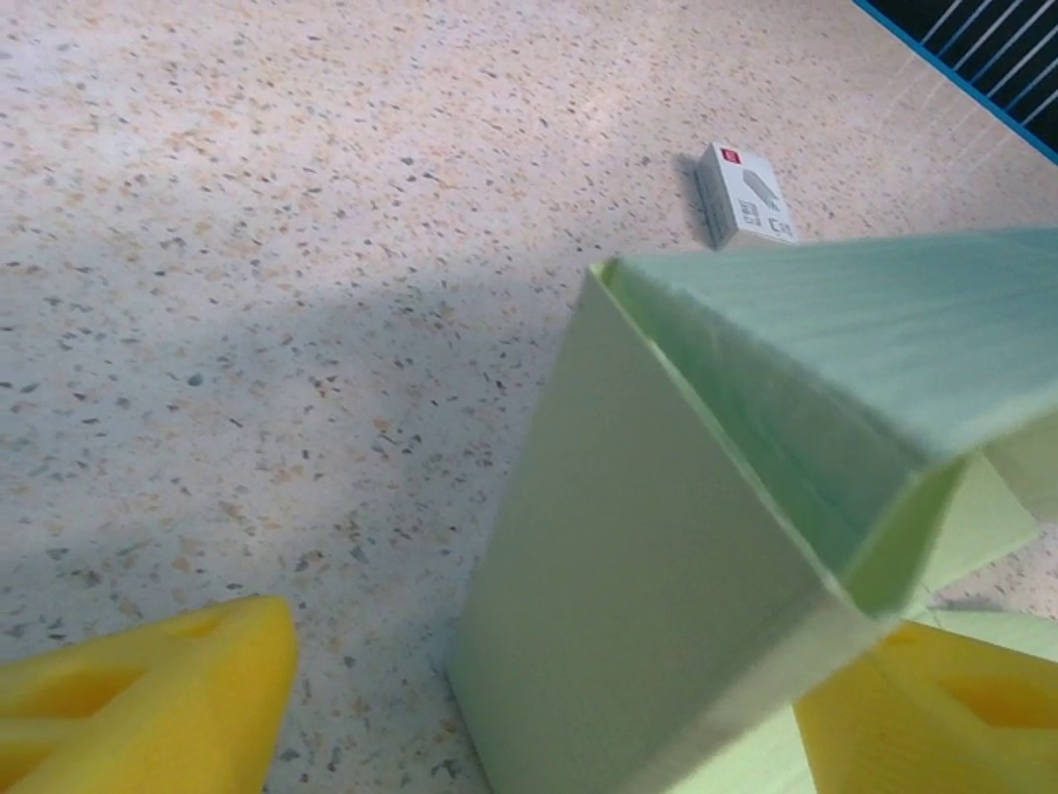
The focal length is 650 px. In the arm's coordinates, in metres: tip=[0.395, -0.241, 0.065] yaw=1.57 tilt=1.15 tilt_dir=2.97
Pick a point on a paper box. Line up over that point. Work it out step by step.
Paper box: at (766, 430)
Spot straight below the gripper: (537, 632)
Error right in the image: about 0.000 m
Error up in the image: about 0.000 m
Image right, in the arm's axes = (cos(yaw), sin(yaw)) = (cos(1.57), sin(1.57)) = (0.001, 1.000)
Image up, in the arm's axes = (-sin(yaw), cos(yaw)) = (-1.000, 0.001)
Move = error right * image right + error up * image up = 0.000 * (0.001, 1.000) + 0.000 * (-1.000, 0.001) = (0.000, 0.000) m
Target = tip + move = (0.395, -0.241) + (0.000, 0.000) = (0.395, -0.241) m
Distance to move = sqrt(0.000^2 + 0.000^2) = 0.000 m
Lined up before the move (within 0.02 m)? 0.000 < 0.02, so yes
